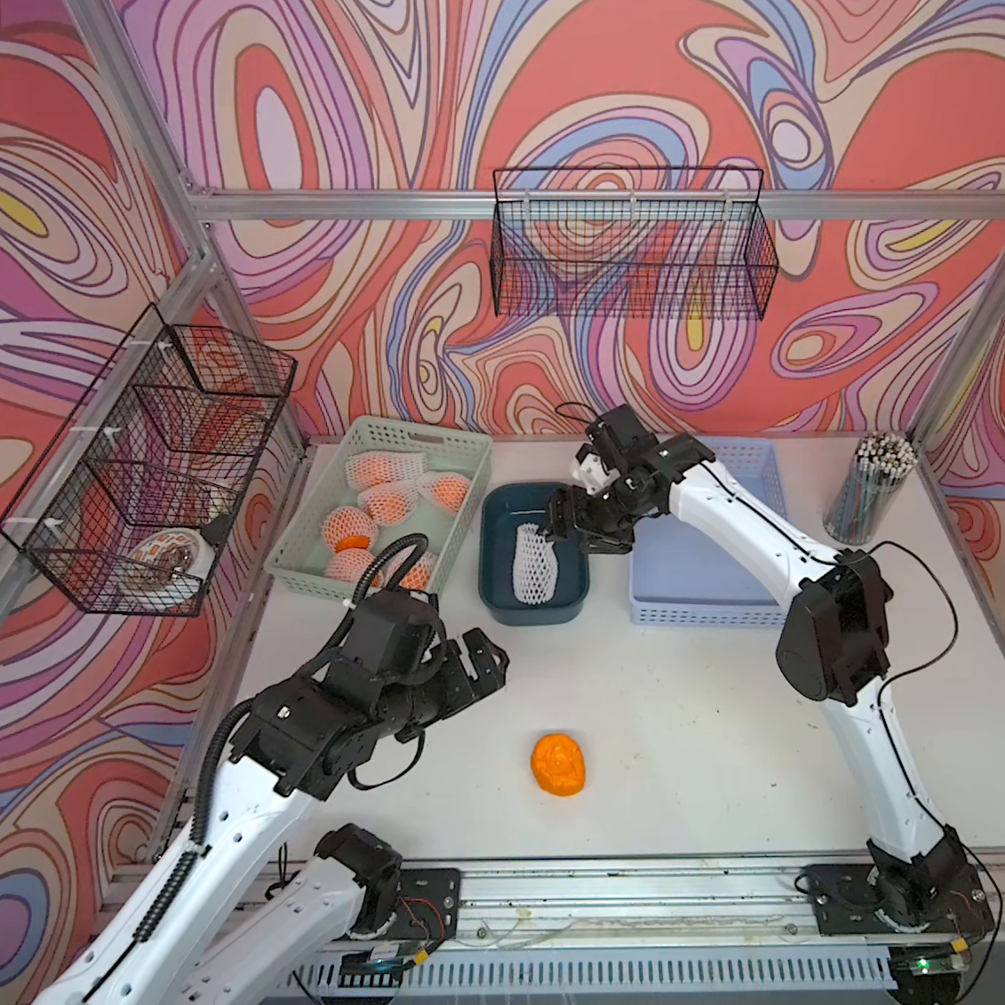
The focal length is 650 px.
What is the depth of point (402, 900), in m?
0.743
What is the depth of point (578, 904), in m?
0.759
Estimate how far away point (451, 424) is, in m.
1.235
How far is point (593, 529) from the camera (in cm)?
82.9
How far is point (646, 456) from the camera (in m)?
0.710
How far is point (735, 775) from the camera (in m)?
0.842
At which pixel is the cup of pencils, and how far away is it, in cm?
(881, 461), 94.1 cm
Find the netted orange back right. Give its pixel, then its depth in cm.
(447, 490), 107.1 cm
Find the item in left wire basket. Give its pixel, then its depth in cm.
(171, 562), 71.5 cm
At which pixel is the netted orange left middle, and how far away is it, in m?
(346, 521), 1.010 m
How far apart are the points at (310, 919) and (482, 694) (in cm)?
23.9
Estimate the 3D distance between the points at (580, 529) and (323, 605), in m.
0.442
